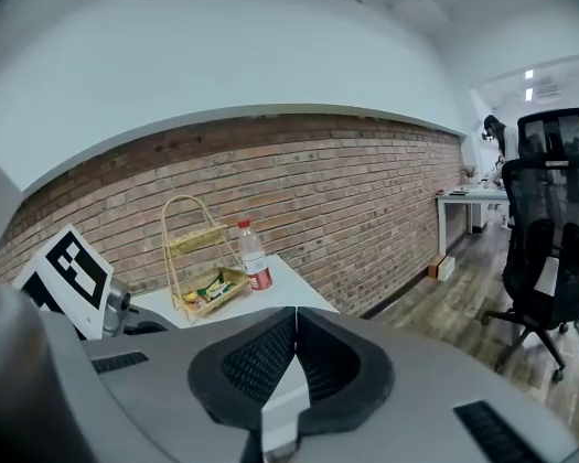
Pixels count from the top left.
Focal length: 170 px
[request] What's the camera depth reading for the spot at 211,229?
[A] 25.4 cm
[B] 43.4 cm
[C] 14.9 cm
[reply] B
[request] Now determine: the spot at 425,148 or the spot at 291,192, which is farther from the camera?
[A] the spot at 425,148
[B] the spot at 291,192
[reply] A
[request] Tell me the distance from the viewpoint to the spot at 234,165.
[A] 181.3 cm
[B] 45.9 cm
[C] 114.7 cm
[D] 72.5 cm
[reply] D
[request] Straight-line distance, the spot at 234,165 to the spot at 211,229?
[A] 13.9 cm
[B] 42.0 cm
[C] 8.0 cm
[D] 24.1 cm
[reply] B
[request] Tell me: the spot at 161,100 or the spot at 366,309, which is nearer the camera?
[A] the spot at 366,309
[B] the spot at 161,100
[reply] B
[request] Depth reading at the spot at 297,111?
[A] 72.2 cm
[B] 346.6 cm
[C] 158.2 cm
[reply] A
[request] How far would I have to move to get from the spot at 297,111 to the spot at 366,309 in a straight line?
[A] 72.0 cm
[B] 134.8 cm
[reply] B
